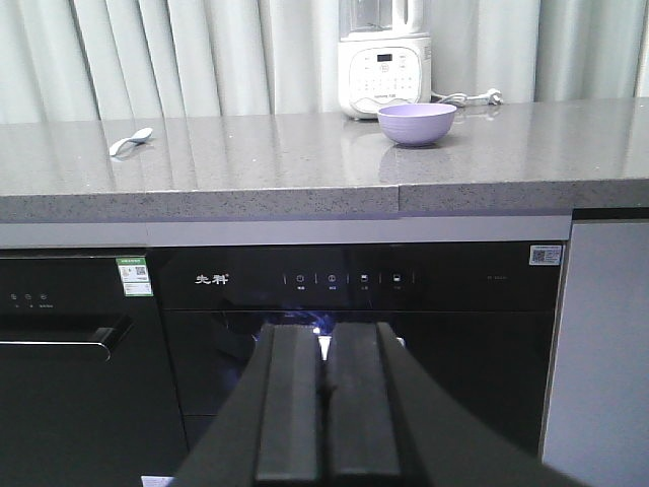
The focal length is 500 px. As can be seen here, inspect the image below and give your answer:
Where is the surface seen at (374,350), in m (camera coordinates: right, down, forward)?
(0.010, 0.025, 0.103)

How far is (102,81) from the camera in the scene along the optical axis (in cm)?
131.8

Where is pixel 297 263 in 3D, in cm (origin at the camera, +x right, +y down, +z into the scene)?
(-4.1, 5.4, 74.0)

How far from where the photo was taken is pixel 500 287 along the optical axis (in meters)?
0.716

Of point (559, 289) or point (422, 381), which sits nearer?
point (422, 381)

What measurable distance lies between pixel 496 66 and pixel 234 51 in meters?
0.632

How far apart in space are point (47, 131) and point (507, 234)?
1.090m

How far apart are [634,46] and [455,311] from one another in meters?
0.849

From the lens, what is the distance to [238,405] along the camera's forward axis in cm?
8.6

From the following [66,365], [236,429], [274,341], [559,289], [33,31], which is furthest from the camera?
[33,31]

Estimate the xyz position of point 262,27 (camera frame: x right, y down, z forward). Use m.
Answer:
(-0.155, -0.488, 1.245)

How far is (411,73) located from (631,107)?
470 millimetres

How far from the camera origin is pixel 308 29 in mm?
1225

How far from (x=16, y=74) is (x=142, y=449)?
3.389ft

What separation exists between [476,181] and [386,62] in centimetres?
47.5

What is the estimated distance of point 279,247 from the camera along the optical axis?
0.734 m

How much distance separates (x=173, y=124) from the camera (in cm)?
122.6

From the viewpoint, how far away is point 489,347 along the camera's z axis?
2.462 feet

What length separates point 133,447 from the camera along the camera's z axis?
0.900 m

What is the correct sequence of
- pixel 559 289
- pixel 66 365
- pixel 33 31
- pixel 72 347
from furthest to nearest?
pixel 33 31
pixel 66 365
pixel 72 347
pixel 559 289

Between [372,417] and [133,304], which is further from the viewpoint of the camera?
[133,304]

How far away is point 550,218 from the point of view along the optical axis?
2.202 ft

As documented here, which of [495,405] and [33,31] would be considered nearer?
[495,405]
